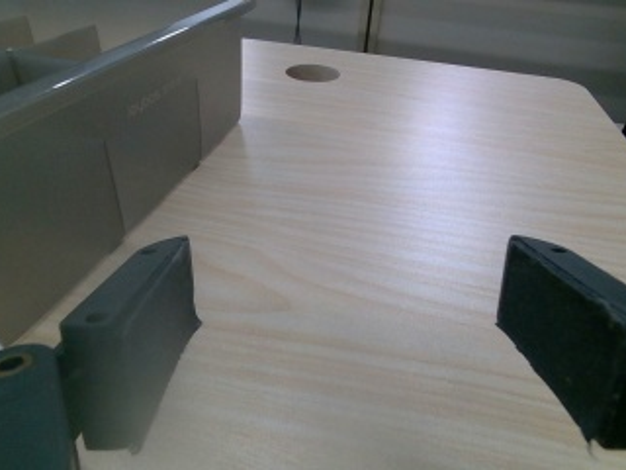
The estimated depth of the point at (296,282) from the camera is 17.6 cm.
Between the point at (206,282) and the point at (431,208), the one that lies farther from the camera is the point at (431,208).
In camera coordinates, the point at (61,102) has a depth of 12.6 cm.
